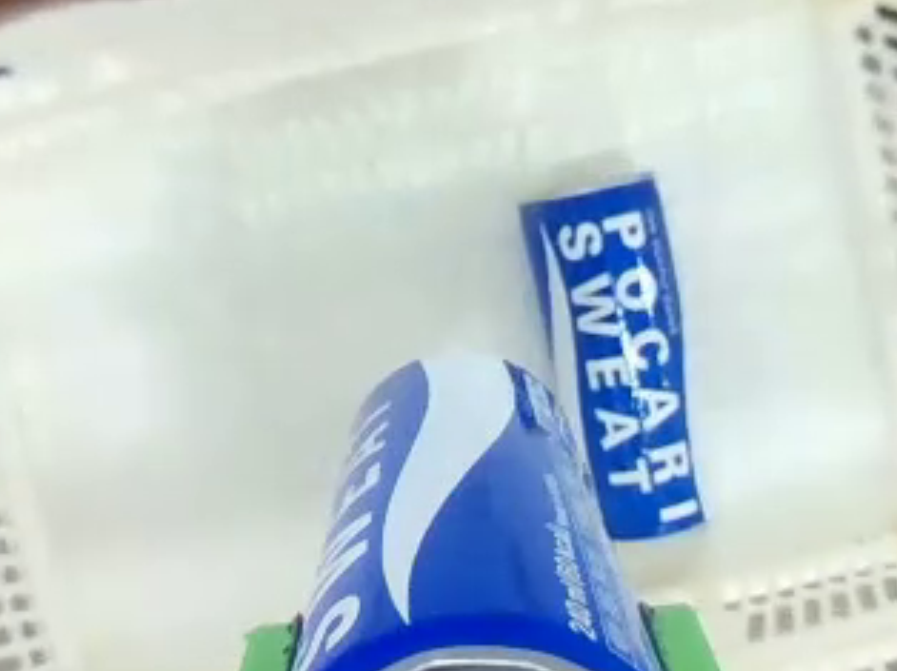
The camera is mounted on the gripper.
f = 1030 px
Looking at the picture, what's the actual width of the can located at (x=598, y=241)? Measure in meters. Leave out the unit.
0.048
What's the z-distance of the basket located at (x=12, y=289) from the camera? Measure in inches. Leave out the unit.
15.7
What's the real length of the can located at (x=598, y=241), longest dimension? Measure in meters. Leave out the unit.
0.127
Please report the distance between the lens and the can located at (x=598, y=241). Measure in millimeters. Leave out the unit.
353
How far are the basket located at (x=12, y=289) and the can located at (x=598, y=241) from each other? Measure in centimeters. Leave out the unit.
23.3
